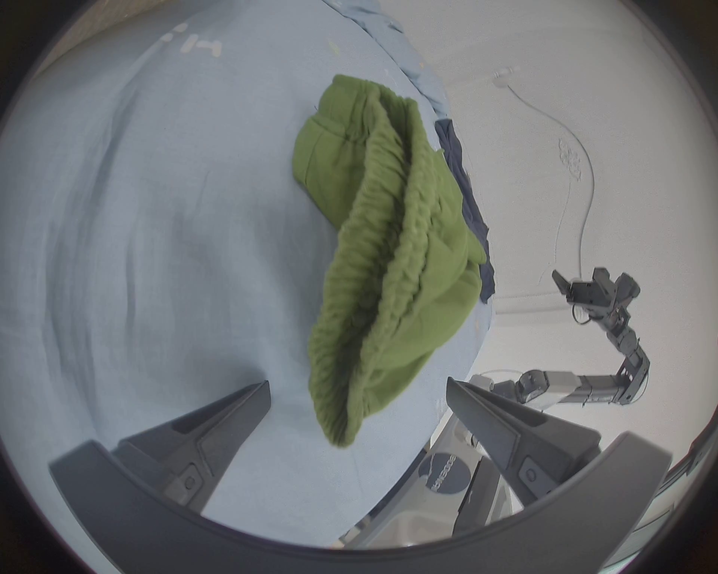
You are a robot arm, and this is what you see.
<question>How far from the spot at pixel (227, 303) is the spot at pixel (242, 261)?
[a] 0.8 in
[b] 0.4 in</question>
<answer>a</answer>
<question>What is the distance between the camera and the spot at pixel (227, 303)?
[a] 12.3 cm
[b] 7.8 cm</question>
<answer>b</answer>
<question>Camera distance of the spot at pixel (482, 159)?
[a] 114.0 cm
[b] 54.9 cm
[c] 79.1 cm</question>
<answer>c</answer>
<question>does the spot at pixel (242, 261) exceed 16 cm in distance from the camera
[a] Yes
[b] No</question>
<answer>b</answer>
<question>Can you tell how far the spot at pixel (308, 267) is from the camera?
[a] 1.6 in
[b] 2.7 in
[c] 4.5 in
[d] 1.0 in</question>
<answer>c</answer>
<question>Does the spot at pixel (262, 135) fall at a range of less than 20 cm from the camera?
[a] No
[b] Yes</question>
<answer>b</answer>
